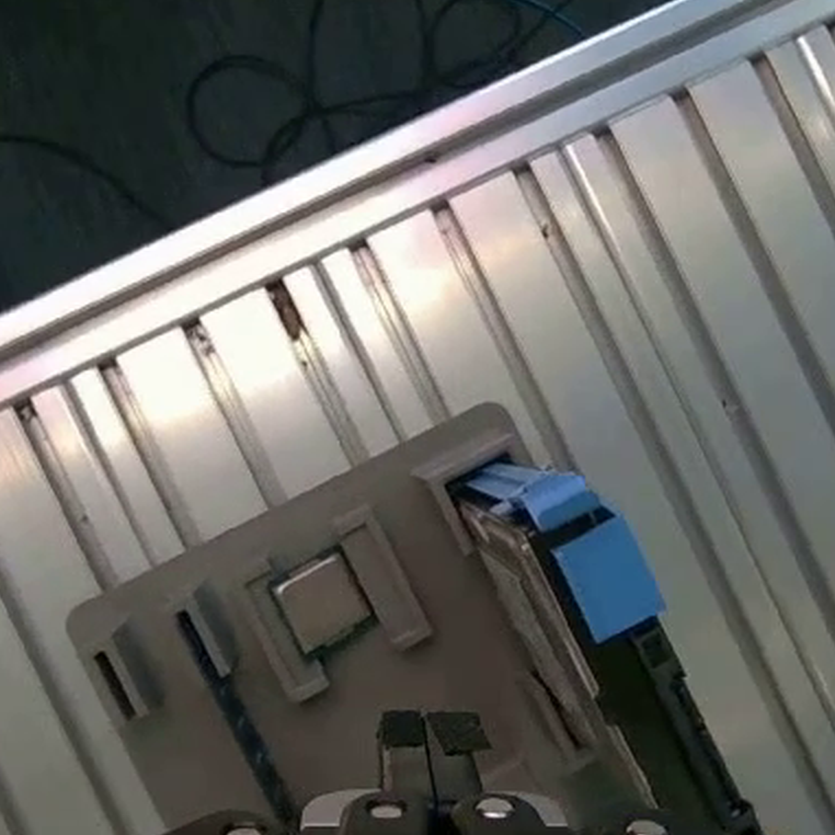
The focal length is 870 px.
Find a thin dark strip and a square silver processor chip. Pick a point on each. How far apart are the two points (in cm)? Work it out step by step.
Thin dark strip: pixel (239, 719), depth ≈ 35.2 cm
Square silver processor chip: pixel (316, 603), depth ≈ 35.7 cm
Offset across the image ≈ 5.6 cm
Depth offset = 35.7 − 35.2 = 0.5 cm
Distance = √(offset across the image² + depth offset²) = √(5.6² + 0.5²) = 5.6 cm
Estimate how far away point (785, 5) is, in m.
0.393
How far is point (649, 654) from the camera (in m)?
0.223
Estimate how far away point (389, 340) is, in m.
0.379
